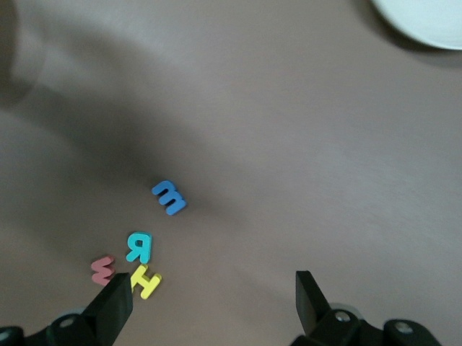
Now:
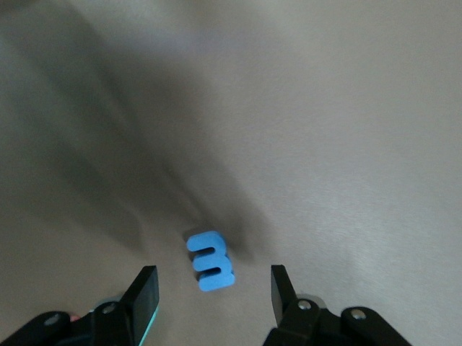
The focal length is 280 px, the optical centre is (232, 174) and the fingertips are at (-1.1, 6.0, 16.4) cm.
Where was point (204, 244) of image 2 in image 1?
[161, 188]
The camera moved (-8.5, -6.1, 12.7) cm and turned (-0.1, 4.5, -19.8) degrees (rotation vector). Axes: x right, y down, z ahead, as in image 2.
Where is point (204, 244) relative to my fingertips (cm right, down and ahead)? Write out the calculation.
Same point in image 1: (161, 188)
Lens distortion: small
Without the rotation = (161, 188) rotated by (0.1, -4.5, 19.8) degrees = (137, 159)
Shift in y = 159 - 244 = -85 px
Pixels from centre = 159 - 174 = -15 px
Depth = (focal length * move down - pixels from centre * move ahead) / shift = (280 * (-6.1) - (-15) * 12.7) / (-85) = (-1708 - (-190.5)) / (-85) = -1517.5 / (-85) = 17.9 cm
Right of the camera = (x - centre x) * depth / focal length = (204 - 232) * 17.9 / 280 = -1.8 cm
Down from the camera = (y - centre y) * depth / focal length = (244 - 174) * 17.9 / 280 = 4.5 cm
From the fingertips = (right, down, depth) - fingertips = (-1.8, 4.5, 17.9) - (-1.1, 6.0, 16.4) = (-0.7, -1.5, 1.5) cm
Between the fingers? no
